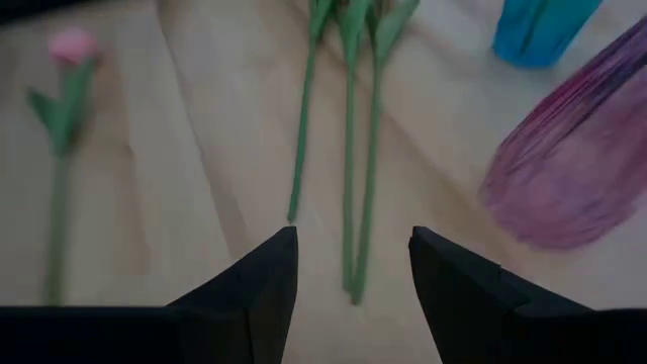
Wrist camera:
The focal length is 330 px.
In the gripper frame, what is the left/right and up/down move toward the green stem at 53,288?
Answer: 16.8 centimeters to the left and 6.6 centimeters down.
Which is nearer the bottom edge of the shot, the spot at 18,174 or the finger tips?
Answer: The finger tips.
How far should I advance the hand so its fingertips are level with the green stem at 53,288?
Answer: 5.8 centimeters.
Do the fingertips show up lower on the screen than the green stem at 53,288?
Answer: No.
